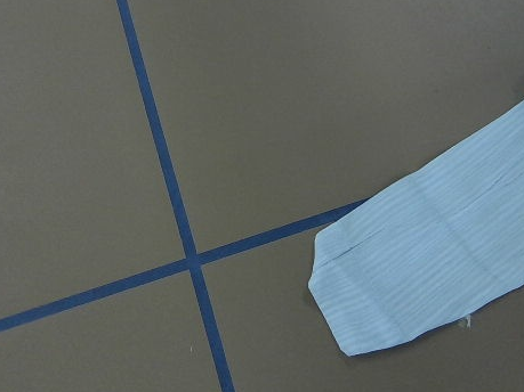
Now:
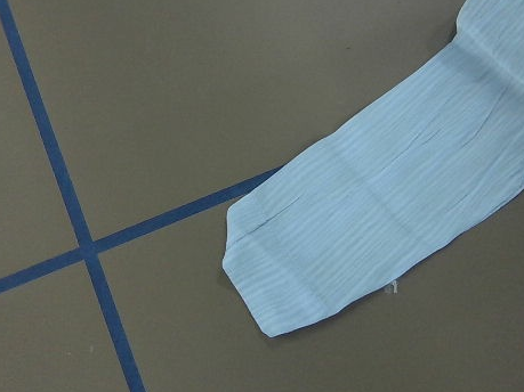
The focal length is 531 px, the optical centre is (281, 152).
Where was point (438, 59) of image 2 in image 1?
out of view
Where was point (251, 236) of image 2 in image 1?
[335, 261]
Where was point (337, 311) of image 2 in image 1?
[411, 339]
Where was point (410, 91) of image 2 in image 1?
[495, 135]
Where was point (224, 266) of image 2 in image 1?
[310, 286]
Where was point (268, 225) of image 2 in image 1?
[352, 252]
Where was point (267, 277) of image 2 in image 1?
[348, 300]
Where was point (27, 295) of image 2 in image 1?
[141, 296]
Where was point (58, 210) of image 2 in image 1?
[170, 224]
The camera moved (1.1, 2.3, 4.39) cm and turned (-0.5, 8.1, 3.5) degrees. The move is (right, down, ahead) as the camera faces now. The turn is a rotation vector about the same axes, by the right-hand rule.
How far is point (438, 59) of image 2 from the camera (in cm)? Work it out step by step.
Match in image 1: out of view, so can't triangulate
Depth by eye ≈ 46.6 cm
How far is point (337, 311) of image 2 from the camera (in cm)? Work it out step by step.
Match in image 1: (411, 339)
Lens distortion: small
Without the rotation = (411, 339) rotated by (0.5, -8.1, -3.5) degrees = (344, 323)
Parallax in y = 323 − 311 = 12 px
Pixels from centre = 323 − 152 = 171 px
Depth = (focal length × move down − pixels from centre × move ahead) / parallax = (531 × 2.3 − 171 × 4.39) / 12 = (1221.3 − 750.69) / 12 = 470.61 / 12 = 39.2 cm
